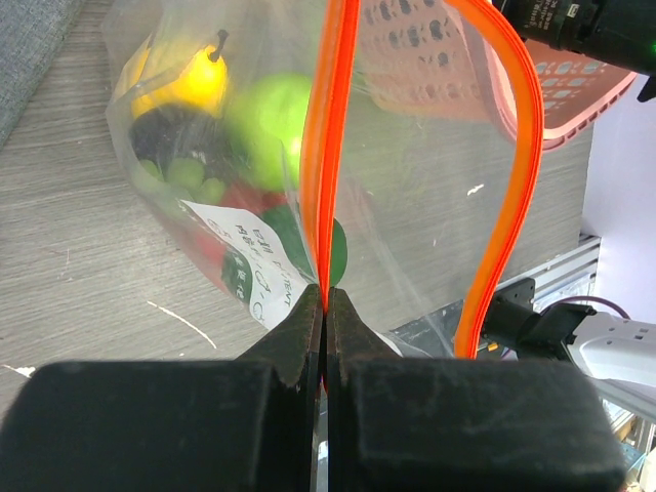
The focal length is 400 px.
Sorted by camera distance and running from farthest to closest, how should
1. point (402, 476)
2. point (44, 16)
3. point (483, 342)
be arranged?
point (483, 342) > point (44, 16) > point (402, 476)

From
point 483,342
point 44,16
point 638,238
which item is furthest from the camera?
point 638,238

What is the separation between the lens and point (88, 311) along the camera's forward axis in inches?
12.21

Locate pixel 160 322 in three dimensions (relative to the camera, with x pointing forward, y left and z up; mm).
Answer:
(342, 144, -64)

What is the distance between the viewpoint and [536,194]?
0.594 meters

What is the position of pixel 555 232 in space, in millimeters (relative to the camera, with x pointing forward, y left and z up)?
(649, -368, 26)

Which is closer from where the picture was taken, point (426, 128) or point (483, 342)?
point (426, 128)

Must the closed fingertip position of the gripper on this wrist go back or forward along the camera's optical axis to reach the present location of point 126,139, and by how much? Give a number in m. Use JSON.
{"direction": "forward", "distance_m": 0.131}

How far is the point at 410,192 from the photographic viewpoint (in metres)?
0.458

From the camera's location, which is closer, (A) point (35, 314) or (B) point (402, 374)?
(B) point (402, 374)

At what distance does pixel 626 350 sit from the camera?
421 millimetres

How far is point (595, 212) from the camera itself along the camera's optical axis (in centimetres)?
73.0

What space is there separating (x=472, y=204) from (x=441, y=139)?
0.104 meters

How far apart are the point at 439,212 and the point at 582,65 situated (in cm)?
20.7

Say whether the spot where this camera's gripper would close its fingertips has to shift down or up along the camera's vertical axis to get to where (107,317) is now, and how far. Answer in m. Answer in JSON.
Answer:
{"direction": "down", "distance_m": 0.038}

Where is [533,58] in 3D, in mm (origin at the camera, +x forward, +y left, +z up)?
(375, -193, 178)

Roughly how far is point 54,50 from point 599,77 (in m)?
0.399

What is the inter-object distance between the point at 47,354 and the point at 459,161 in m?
0.457

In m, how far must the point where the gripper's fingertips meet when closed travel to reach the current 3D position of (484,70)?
0.197

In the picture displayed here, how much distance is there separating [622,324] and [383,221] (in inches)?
11.69

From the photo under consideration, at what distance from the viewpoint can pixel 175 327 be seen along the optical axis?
1.150ft

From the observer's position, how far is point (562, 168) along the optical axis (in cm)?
61.3

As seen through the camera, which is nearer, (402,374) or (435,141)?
(402,374)

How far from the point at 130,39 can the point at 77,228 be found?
14.0 cm

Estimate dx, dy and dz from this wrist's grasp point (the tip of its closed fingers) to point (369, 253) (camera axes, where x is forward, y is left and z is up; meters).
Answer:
(0.298, -0.048, 0.011)

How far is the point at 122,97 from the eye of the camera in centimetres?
27.3

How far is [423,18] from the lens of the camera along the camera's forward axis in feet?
0.947
